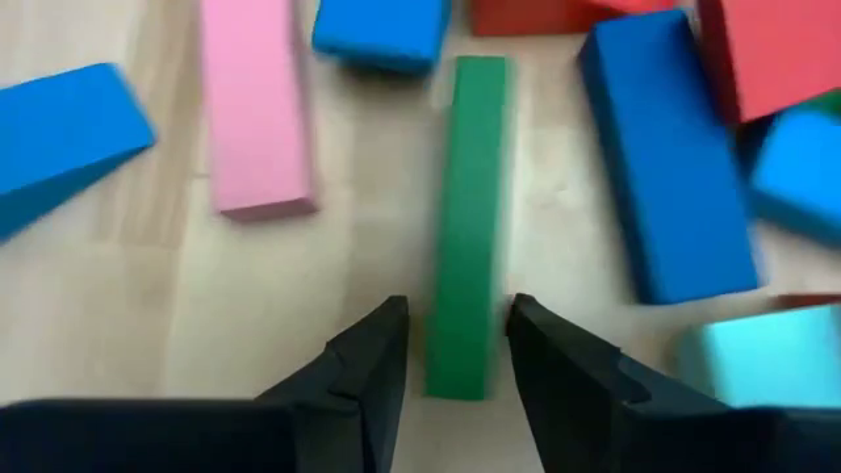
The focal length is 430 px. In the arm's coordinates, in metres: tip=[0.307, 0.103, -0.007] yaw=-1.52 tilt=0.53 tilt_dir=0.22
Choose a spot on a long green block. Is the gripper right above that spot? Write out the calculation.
Long green block: pixel (468, 225)
Where the gripper would land: (462, 311)
Offset right in the image ≈ 0.001 m
Offset up in the image ≈ 0.020 m
Image right, in the arm's axes = (cos(yaw), sin(yaw)) = (cos(-1.52), sin(-1.52)) = (0.051, -0.999)
Image up, in the arm's axes = (-sin(yaw), cos(yaw)) = (0.999, 0.051)
Move = offset right * image right + offset up * image up = 0.001 * (0.051, -0.999) + 0.020 * (0.999, 0.051) = (0.020, 0.000) m
New position = tip + move = (0.307, 0.103) + (0.020, 0.000) = (0.327, 0.103) m
Length of the move = sqrt(0.020^2 + 0.000^2) = 0.02000 m
Lined up (within 0.02 m)? 0.02000 >= 0.02, so no
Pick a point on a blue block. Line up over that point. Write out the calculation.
Blue block: pixel (664, 166)
Where the gripper would land: (462, 311)
Offset right in the image ≈ 0.048 m
Offset up in the image ≈ 0.034 m
Image right, in the arm's axes = (cos(yaw), sin(yaw)) = (cos(-1.52), sin(-1.52)) = (0.051, -0.999)
Image up, in the arm's axes = (-sin(yaw), cos(yaw)) = (0.999, 0.051)
Move = offset right * image right + offset up * image up = 0.048 * (0.051, -0.999) + 0.034 * (0.999, 0.051) = (0.036, -0.046) m
New position = tip + move = (0.307, 0.103) + (0.036, -0.046) = (0.343, 0.057) m
Length of the move = sqrt(0.036^2 + (-0.046)^2) = 0.058 m
Lined up before the move (within 0.02 m)? 0.058 >= 0.02, so no
